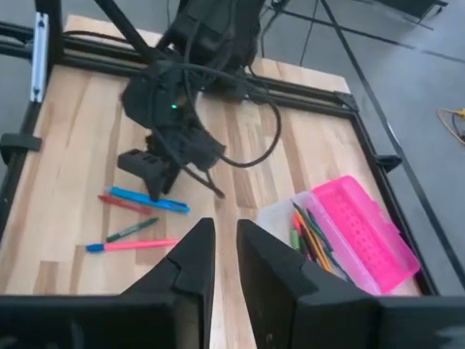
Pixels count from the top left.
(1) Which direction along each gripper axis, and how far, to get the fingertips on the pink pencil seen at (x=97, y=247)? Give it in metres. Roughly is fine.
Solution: Left: 0.15 m, down: 0.20 m, forward: 0.30 m
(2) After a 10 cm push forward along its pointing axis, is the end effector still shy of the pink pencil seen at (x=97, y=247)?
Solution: Yes
